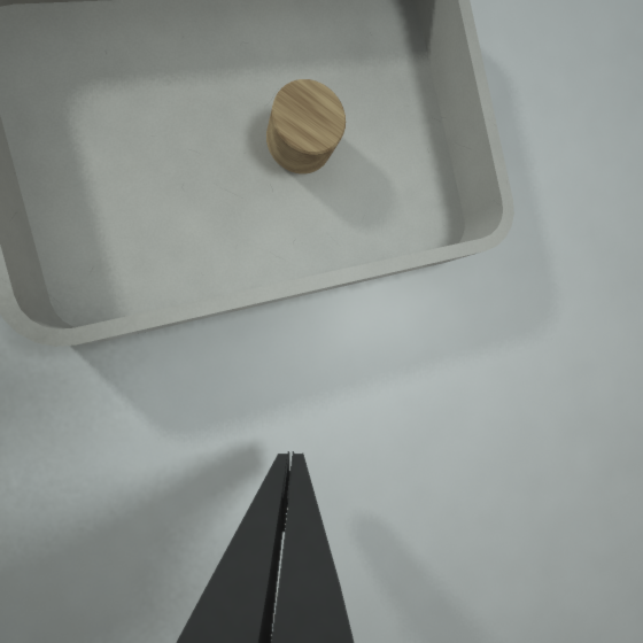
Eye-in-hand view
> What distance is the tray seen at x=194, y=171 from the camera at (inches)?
Around 6.3 in
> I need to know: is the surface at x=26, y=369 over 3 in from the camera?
Yes
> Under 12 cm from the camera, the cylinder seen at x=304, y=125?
No
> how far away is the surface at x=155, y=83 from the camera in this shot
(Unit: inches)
Around 6.2 in
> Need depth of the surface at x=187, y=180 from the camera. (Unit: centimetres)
Around 15.9 cm
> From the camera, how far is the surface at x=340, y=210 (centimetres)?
Around 17.4 cm
